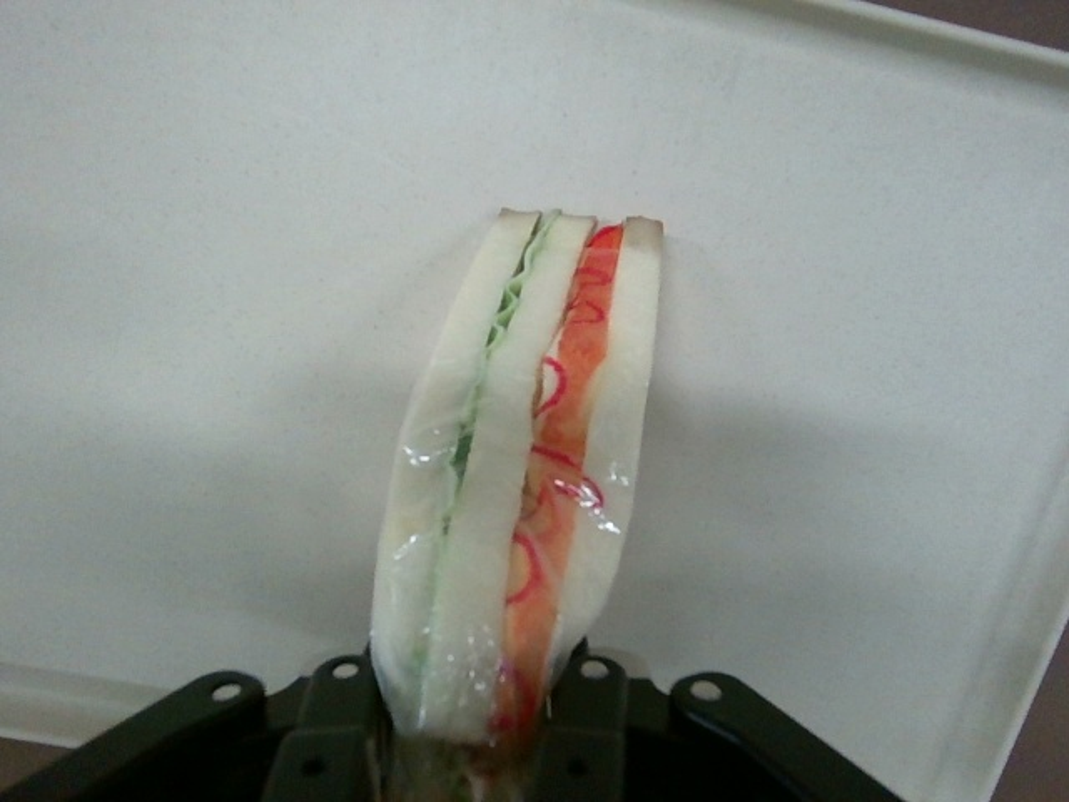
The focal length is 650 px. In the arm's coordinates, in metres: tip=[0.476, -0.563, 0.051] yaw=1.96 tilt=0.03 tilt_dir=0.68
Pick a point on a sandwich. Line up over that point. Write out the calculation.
Sandwich: at (516, 468)
Spot straight below the gripper: (491, 617)
Offset right in the picture ~ 0.008 m
Offset up in the picture ~ 0.049 m
Picture right, in the arm's axes = (cos(yaw), sin(yaw)) = (cos(1.96), sin(1.96)) = (-0.379, 0.925)
Picture up, in the arm's axes = (-sin(yaw), cos(yaw)) = (-0.925, -0.379)
Move = offset right * picture right + offset up * picture up = 0.008 * (-0.379, 0.925) + 0.049 * (-0.925, -0.379) = (-0.048, -0.011) m
Goal = tip + move = (0.476, -0.563) + (-0.048, -0.011) = (0.428, -0.574) m
Distance to move = sqrt((-0.048)**2 + (-0.011)**2) = 0.049 m
Already lined up (within 0.02 m)? 0.049 >= 0.02, so no
